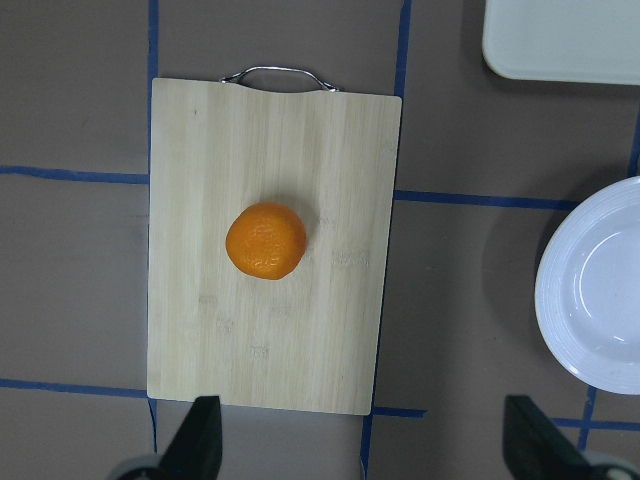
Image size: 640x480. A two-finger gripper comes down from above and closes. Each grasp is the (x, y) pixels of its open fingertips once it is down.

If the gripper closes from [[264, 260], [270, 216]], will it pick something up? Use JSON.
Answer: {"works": false, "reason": "too_narrow"}

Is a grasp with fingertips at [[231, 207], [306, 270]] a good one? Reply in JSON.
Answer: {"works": true}

